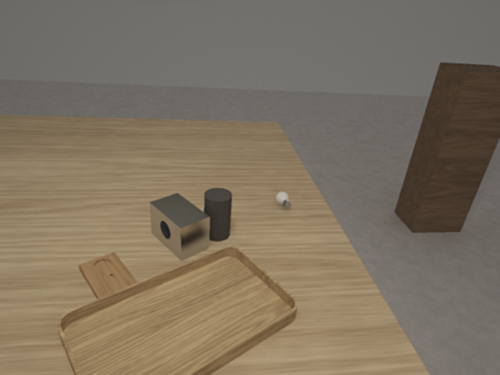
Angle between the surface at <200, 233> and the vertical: 0 degrees
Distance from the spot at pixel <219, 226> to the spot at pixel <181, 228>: 0.088 metres
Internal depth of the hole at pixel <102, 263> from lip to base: 0.003 metres
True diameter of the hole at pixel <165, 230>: 0.033 metres
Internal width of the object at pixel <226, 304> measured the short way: 0.162 metres
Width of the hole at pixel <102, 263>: 0.024 metres
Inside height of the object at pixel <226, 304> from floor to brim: 0.019 metres
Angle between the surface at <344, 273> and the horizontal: 0 degrees
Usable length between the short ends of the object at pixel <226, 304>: 0.276 metres
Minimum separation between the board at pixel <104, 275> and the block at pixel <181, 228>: 0.080 metres
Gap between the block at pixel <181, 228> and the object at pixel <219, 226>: 0.013 metres
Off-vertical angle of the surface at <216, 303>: 90 degrees
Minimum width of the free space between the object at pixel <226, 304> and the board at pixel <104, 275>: 0.009 metres
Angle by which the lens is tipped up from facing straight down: 62 degrees
